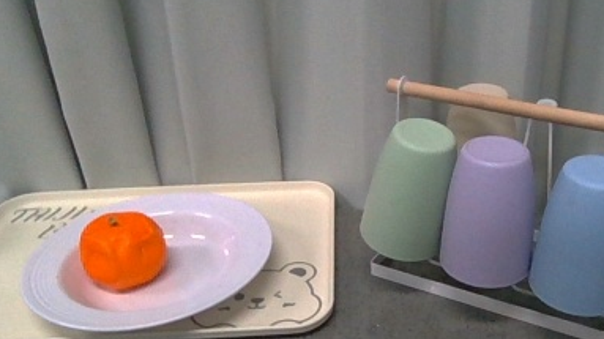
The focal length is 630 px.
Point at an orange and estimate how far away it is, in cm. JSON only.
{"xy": [122, 248], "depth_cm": 56.5}
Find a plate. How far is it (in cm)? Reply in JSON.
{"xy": [215, 254], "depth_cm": 64.6}
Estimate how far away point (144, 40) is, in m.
0.669
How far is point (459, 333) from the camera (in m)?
0.551
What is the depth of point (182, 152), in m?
0.739
